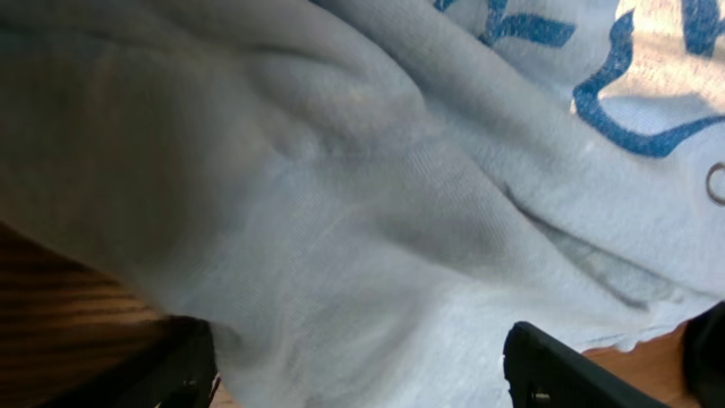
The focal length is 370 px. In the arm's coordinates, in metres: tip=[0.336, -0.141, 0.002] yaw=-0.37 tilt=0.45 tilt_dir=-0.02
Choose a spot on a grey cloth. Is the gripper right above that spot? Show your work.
Grey cloth: pixel (323, 166)
Spot straight below the gripper: (342, 310)
Offset right in the picture ≈ -0.005 m
Offset up in the picture ≈ 0.042 m
Picture right, in the arm's axes = (cos(yaw), sin(yaw)) = (cos(-0.37), sin(-0.37)) = (0.932, -0.362)
Picture up, in the arm's axes = (-sin(yaw), cos(yaw)) = (0.362, 0.932)
Move = offset right × picture right + offset up × picture up = -0.005 × (0.932, -0.362) + 0.042 × (0.362, 0.932) = (0.011, 0.041) m
Target = tip + move = (0.336, -0.141) + (0.011, 0.041) = (0.347, -0.100) m
Distance to move = √(0.011² + 0.041²) = 0.042 m
Lined up (within 0.02 m)? 0.042 ≥ 0.02, so no
